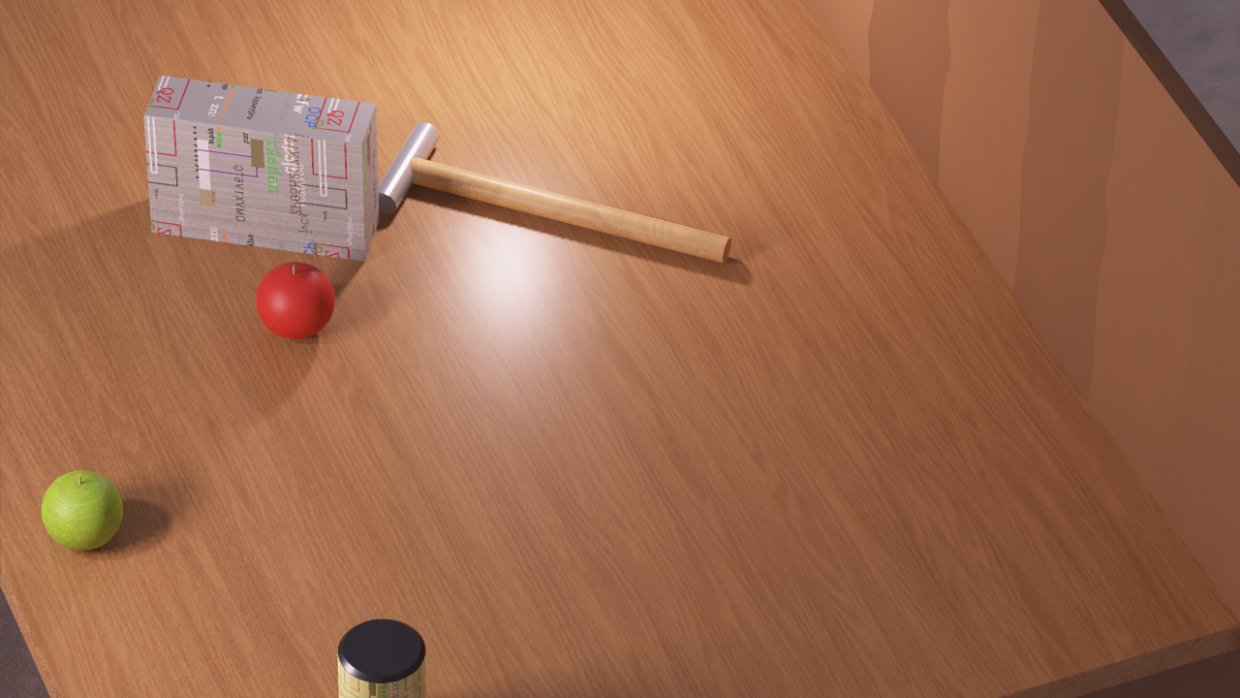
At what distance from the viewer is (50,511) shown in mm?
4488

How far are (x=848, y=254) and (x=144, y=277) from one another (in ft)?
2.172

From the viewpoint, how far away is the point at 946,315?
4.761 metres

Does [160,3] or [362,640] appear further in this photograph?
[160,3]

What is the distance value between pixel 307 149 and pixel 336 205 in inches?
2.70

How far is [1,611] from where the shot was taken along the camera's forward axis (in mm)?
5401

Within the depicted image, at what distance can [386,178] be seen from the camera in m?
4.855

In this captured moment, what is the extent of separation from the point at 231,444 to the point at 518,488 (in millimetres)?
267

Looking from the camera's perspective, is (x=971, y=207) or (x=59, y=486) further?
(x=971, y=207)

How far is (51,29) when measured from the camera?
16.570ft

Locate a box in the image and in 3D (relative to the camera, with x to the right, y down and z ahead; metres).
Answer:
(263, 168), at (-0.332, -0.168, 4.749)

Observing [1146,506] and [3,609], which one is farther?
[3,609]

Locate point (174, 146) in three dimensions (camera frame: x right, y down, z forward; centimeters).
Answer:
(-41.4, -18.8, 475.2)

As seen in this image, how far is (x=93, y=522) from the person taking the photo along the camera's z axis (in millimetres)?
4481

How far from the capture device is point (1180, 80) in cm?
434.1

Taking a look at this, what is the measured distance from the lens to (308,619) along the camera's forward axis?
175.76 inches

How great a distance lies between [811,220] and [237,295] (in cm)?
55.1

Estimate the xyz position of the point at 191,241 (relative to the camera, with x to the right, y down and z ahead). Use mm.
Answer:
(-405, -101, 4824)
